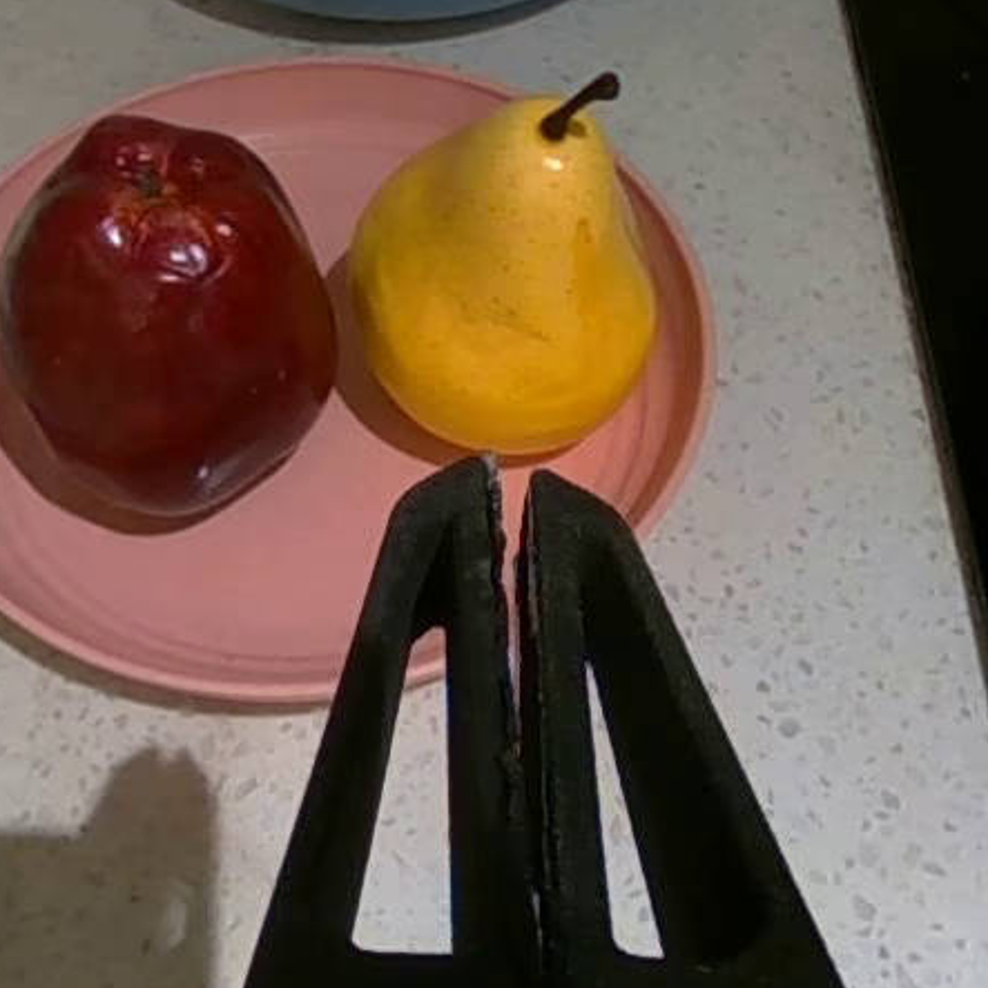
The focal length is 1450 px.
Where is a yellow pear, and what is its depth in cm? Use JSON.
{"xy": [502, 275], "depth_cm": 29.4}
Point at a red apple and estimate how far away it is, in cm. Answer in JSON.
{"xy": [159, 308], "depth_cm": 28.0}
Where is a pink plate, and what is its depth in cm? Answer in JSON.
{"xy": [257, 609], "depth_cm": 32.5}
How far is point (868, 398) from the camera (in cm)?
36.0
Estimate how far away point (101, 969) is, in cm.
29.0
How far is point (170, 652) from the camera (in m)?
0.319
